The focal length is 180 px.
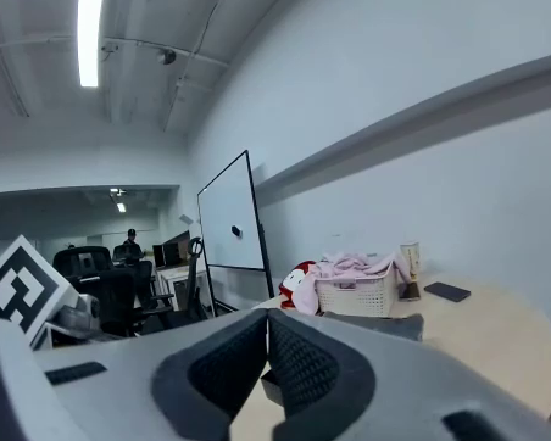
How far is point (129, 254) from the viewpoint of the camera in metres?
1.674

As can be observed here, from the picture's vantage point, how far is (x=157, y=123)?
8.712ft

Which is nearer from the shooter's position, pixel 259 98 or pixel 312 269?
pixel 312 269

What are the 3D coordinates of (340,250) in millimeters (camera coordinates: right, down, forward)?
(403, 184, 1098)

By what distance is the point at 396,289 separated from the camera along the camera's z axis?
61.9 centimetres

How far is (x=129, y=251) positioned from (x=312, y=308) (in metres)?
2.069

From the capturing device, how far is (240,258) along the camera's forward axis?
147.4cm

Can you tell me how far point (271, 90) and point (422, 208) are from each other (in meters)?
1.275

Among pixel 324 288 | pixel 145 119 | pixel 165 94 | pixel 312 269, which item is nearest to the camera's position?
pixel 324 288

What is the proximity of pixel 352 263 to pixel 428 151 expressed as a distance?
2.056ft

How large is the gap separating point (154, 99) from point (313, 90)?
2.554 m

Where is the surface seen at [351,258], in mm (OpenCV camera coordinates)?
(271, 136, 624)

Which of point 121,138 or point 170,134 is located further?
point 170,134

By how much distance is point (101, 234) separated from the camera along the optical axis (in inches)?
139.00

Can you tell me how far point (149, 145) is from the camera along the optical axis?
8.273ft

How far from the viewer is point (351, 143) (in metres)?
0.918

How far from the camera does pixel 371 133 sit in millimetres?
824

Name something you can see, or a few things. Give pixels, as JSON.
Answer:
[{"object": "table", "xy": [484, 333]}]
